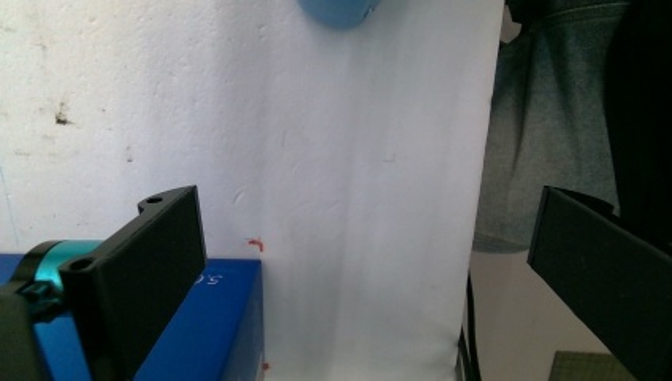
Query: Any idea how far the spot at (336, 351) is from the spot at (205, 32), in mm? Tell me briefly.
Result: The direct distance between the spot at (336, 351) and the spot at (205, 32) works out to 225mm.
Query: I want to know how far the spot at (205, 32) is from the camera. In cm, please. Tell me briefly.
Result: The distance between the lens and the spot at (205, 32) is 19.2cm.
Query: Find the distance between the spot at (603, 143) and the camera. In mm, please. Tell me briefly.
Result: Along the camera's viewing axis, the spot at (603, 143) is 289mm out.
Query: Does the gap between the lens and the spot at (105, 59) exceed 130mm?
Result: yes
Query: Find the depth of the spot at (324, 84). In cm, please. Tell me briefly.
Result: Looking through the camera, the spot at (324, 84) is about 20.2cm away.
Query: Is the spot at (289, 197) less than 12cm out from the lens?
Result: no
